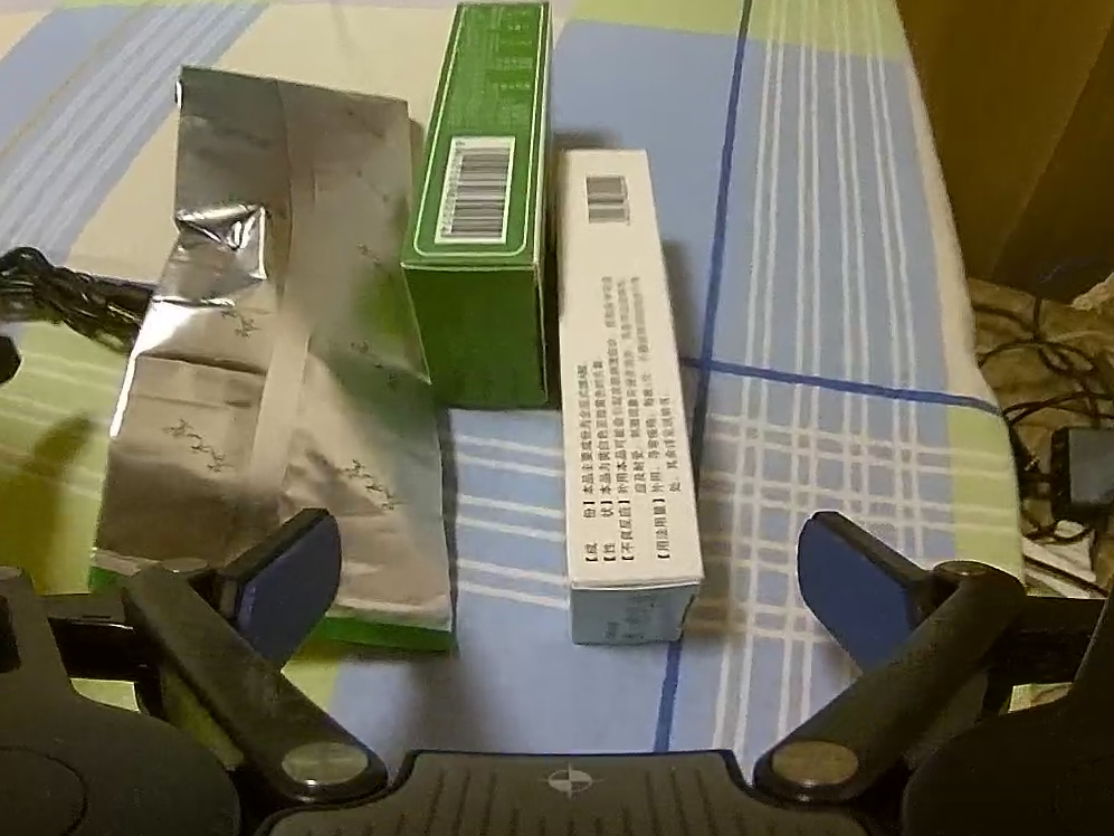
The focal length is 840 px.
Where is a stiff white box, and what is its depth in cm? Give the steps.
Location: (628, 378)
Opposite edges: (561, 399), (682, 394)
Apparent size = sqrt((682 - 561)**2 + (399 - 394)**2) = 121 px
Physical size ~ 2.6 cm
Depth = focal length * physical size / apparent size = 840 * 2.6 / 121 = 18.0 cm
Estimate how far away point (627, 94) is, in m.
0.312
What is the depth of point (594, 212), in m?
0.216
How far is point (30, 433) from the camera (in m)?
0.217
